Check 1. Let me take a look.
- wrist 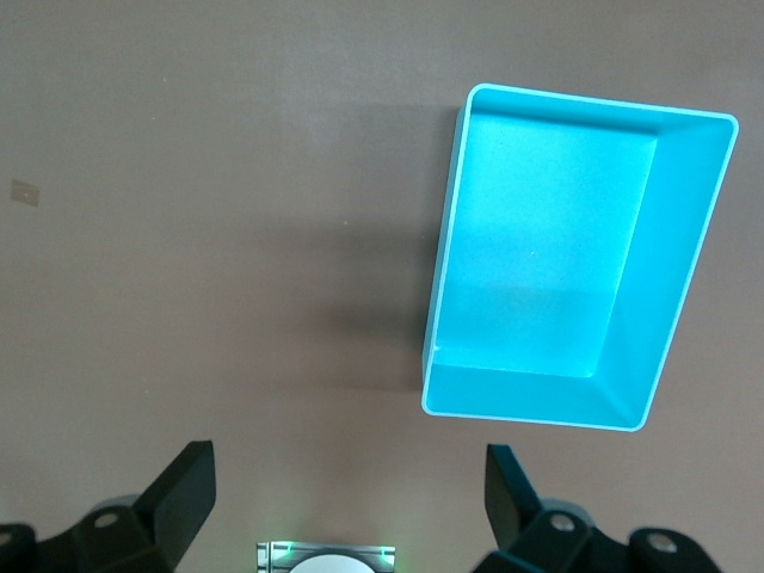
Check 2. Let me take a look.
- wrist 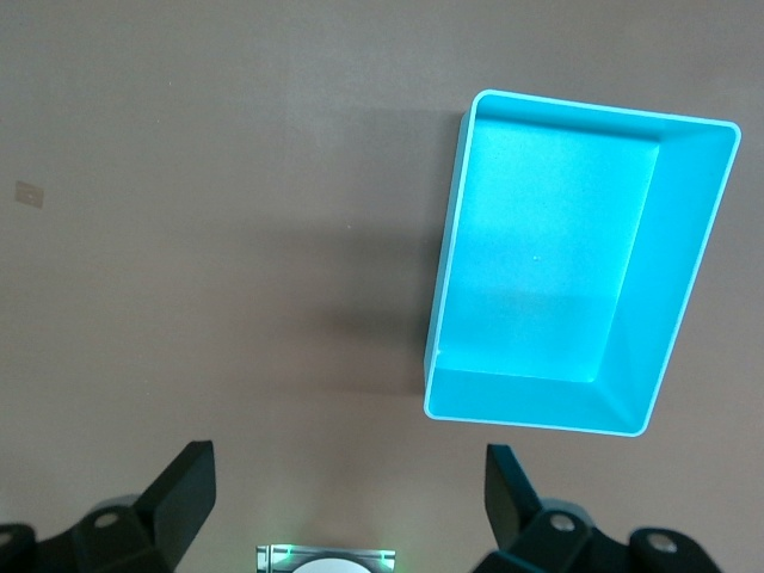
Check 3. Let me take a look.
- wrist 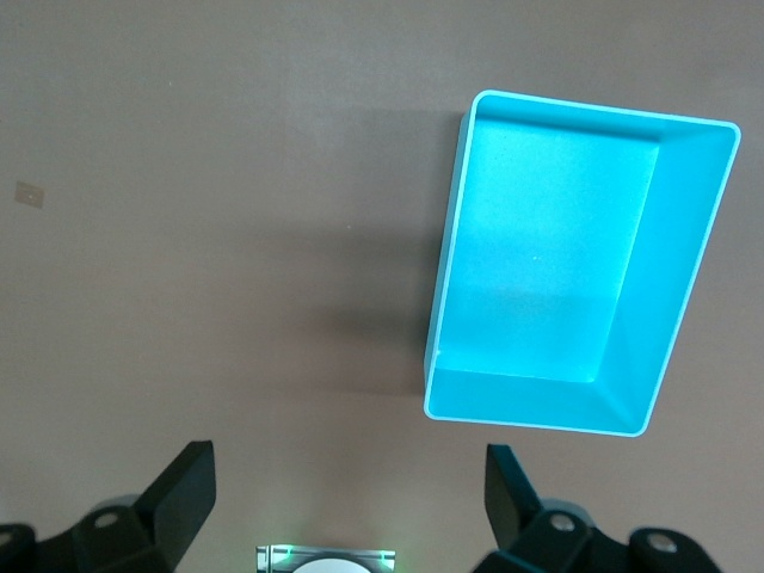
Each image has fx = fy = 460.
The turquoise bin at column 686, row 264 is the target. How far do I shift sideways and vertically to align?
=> right 30.5 cm; up 5.0 cm
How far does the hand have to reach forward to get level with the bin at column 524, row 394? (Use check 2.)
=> ~36.3 cm
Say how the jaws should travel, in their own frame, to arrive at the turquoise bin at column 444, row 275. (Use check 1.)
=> right 7.0 cm; up 4.0 cm; forward 28.4 cm
